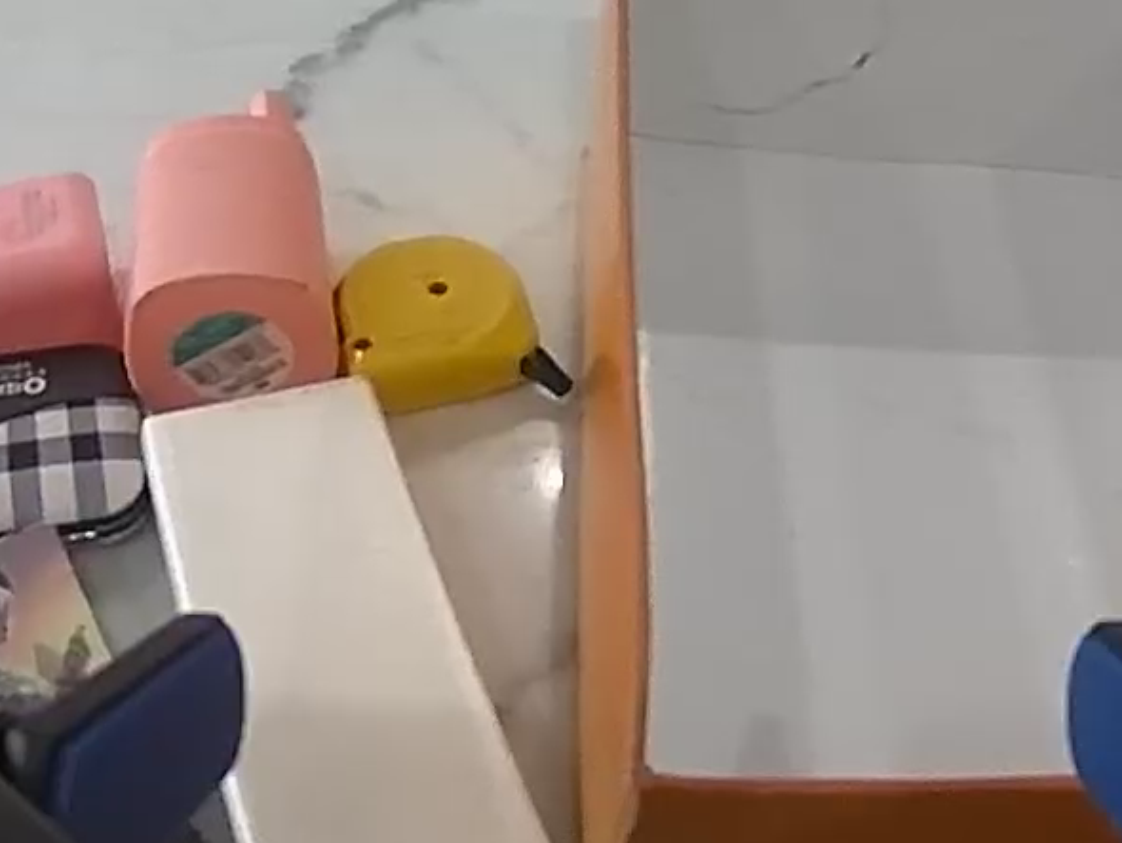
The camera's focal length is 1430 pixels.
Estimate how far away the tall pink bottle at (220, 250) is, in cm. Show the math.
True size ≈ 5.1 cm
Edge pixels: (131, 263), (323, 236)
Apparent size = sqrt((323 - 131)^2 + (263 - 236)^2) = 194 px
Depth = focal length * true size / apparent size = 1430 * 5.1 / 194 = 37.6 cm
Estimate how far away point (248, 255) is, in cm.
34.8
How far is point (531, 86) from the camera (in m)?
0.50
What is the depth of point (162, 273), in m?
0.34
